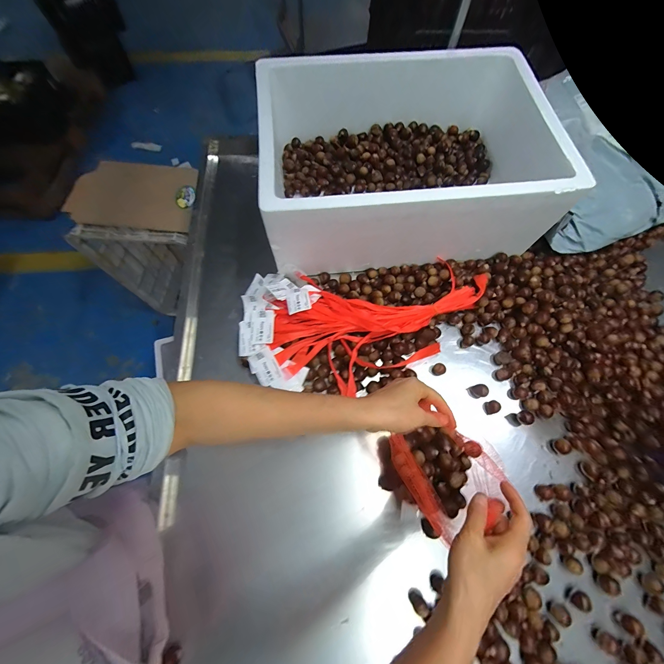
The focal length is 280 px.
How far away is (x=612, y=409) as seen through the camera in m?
0.467

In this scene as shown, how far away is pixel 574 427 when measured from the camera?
0.463 m

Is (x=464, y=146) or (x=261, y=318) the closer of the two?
(x=261, y=318)

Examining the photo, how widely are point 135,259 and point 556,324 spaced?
145.3 cm

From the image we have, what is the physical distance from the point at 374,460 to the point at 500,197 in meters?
0.450

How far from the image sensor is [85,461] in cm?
20.8

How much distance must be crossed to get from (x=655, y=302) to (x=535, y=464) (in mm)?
408

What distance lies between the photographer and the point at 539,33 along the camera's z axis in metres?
1.186

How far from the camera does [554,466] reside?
0.456m

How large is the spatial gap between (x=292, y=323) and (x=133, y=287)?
1.028 m

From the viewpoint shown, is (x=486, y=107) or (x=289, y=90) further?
(x=486, y=107)

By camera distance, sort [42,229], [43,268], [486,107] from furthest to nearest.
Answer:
[43,268] → [42,229] → [486,107]

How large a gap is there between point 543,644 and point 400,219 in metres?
0.613

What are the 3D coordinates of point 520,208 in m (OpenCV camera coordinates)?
(0.300, -0.196, 0.453)

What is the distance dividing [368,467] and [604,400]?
0.408 m

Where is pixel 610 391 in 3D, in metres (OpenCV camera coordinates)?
(0.464, 0.099, 0.474)

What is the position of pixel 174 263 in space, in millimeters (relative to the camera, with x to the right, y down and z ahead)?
(-813, -351, 1465)

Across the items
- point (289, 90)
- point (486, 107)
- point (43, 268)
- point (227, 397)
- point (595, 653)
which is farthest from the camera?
point (43, 268)

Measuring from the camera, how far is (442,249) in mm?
544

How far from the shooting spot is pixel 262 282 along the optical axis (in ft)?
1.738

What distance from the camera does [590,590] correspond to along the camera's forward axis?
40.5 cm

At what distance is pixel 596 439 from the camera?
456 mm

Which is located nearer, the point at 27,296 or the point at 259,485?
the point at 259,485
